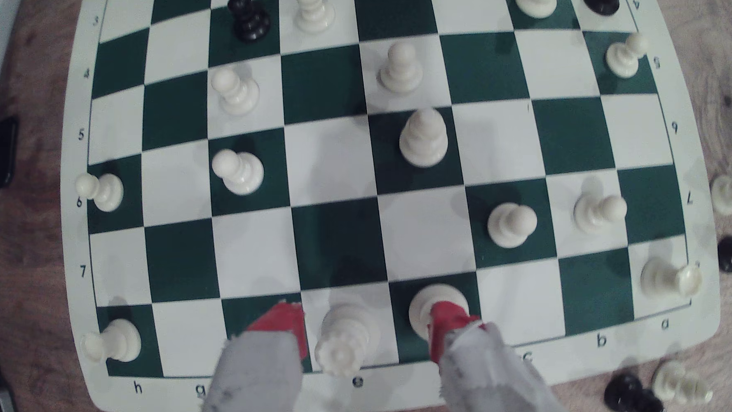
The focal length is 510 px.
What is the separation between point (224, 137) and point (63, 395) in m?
0.170

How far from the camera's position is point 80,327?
210 mm

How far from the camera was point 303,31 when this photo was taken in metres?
0.219

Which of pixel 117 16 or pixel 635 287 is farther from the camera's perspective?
pixel 117 16

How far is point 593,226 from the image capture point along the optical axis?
0.643 ft

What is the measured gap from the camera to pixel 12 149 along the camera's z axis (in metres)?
0.221

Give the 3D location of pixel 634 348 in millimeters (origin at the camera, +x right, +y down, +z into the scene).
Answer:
(123, 65, 196)

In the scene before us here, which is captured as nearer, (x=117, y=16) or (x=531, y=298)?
(x=531, y=298)

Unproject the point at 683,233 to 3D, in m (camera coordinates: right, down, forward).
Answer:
(0.151, 0.012, 0.200)

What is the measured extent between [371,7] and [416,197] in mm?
91

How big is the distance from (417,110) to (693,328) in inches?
6.73

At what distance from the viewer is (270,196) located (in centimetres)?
21.1

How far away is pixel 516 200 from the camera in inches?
8.10

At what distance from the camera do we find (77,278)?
0.698ft

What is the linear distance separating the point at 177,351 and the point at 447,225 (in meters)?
0.132

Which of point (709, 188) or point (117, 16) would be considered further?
point (117, 16)

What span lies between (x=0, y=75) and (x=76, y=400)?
212mm

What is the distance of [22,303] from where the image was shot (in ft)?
0.707

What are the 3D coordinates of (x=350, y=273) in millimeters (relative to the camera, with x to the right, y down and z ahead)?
(-6, 27, 206)

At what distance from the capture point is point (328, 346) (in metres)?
0.154

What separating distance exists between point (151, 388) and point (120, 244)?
7.0 cm
